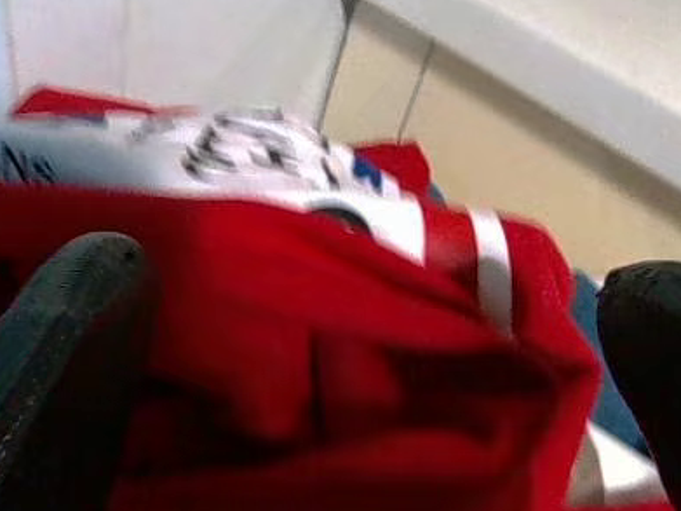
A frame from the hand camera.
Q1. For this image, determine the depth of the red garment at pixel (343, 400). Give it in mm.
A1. That's 160 millimetres.

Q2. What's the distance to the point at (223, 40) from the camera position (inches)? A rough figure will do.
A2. It's 14 inches away.

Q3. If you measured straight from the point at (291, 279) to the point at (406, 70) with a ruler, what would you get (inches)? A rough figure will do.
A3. 12 inches or so.

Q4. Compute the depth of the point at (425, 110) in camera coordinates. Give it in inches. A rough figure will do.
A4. Looks like 17 inches.

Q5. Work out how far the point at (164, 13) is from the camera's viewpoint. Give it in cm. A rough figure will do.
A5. It's 30 centimetres away.

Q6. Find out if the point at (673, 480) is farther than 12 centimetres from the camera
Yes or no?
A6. no

